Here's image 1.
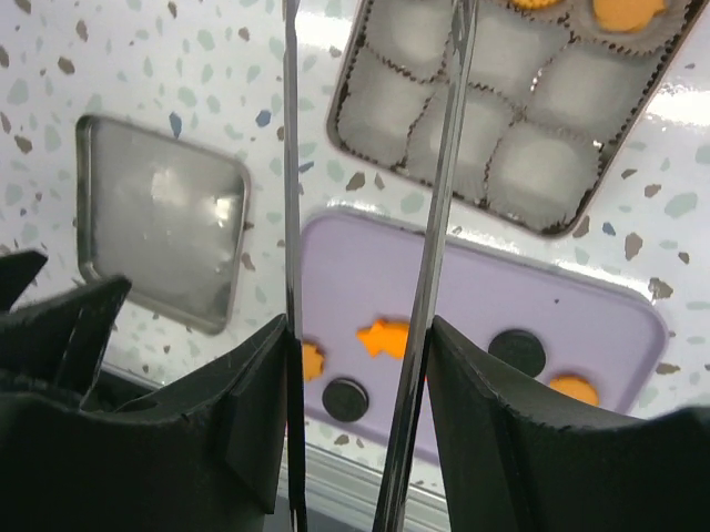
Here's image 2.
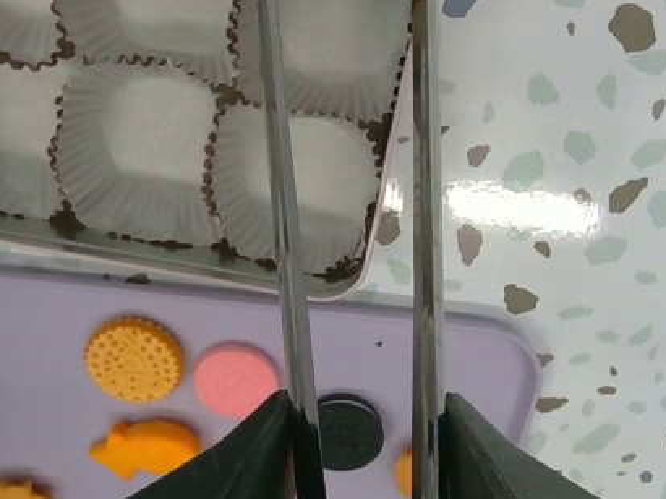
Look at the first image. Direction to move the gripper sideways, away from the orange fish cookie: left.
